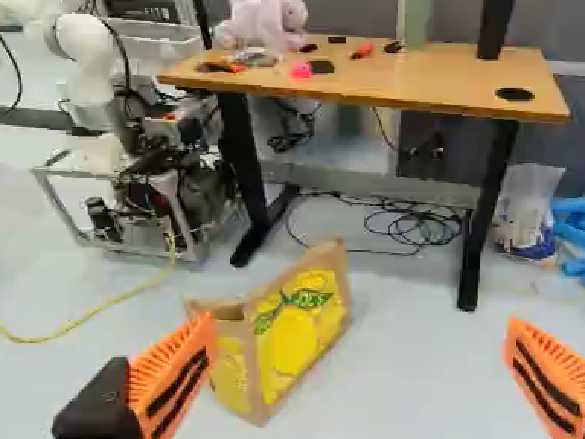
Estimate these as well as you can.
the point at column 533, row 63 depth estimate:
1.0 m
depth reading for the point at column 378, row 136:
1.6 m
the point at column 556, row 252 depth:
1.3 m
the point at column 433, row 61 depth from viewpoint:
1.1 m
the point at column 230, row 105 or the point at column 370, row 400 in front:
the point at column 370, row 400
